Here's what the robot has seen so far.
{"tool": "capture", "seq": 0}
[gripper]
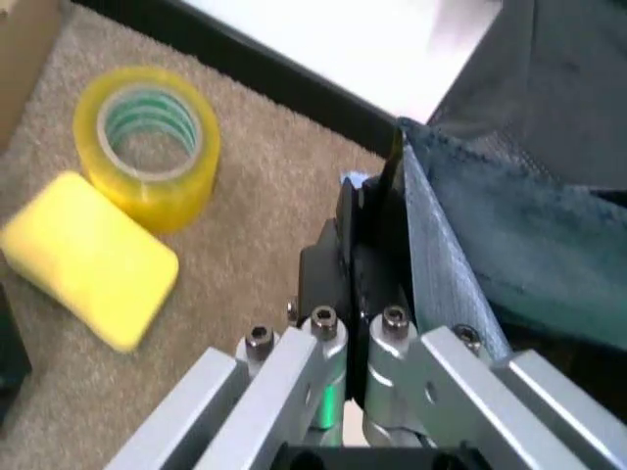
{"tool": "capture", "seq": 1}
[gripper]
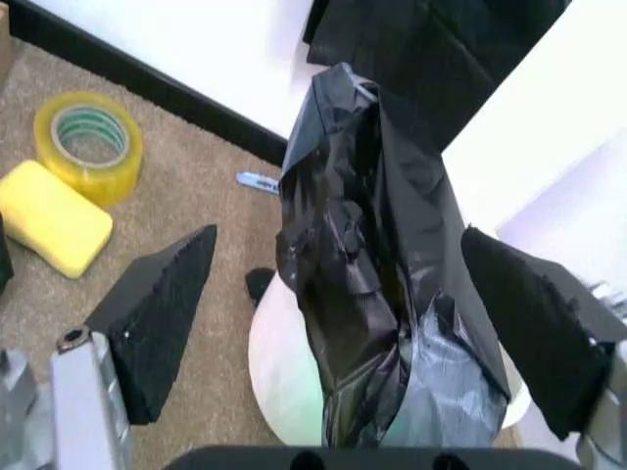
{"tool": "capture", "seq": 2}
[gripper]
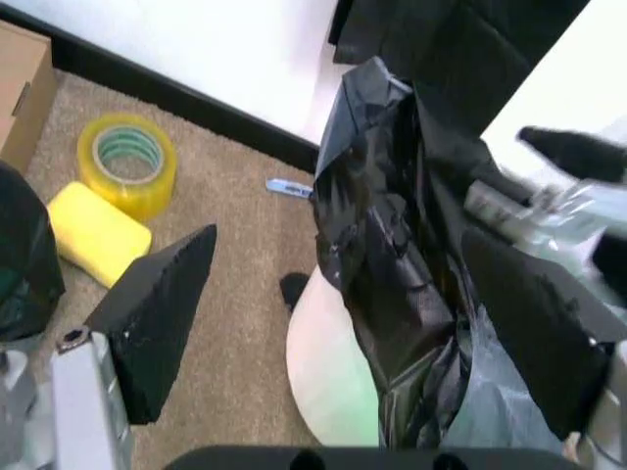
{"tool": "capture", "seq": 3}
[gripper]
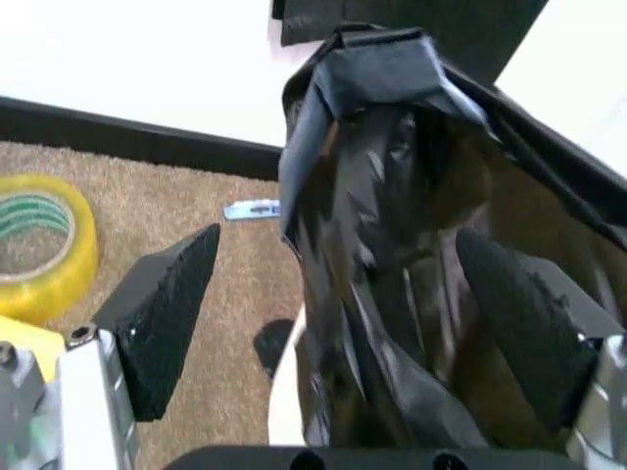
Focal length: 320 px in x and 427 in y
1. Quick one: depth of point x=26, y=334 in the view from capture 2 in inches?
12.5 inches or so.
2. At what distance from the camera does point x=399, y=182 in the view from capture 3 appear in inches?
Looks like 10.1 inches.
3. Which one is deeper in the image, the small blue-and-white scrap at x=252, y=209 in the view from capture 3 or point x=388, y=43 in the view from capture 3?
It's the small blue-and-white scrap at x=252, y=209 in the view from capture 3.
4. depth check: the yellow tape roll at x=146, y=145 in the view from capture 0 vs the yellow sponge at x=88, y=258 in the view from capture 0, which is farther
The yellow tape roll is more distant.
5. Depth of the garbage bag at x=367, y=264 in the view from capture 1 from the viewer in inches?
Around 9.4 inches.
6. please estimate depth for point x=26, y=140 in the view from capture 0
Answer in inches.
Approximately 11.2 inches.
